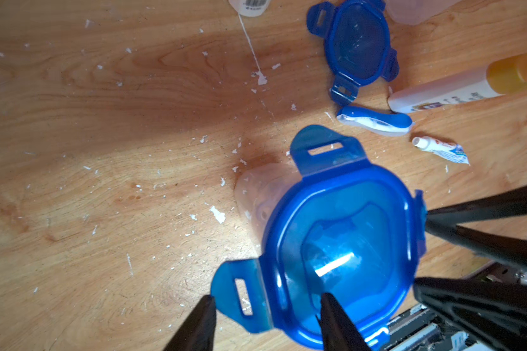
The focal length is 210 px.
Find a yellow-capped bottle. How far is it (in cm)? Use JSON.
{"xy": [513, 74], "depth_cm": 16.4}
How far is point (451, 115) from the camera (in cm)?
30.3
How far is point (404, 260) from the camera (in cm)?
11.4
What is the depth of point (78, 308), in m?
0.20
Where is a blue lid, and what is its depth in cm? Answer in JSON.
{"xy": [350, 25], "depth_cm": 23.4}
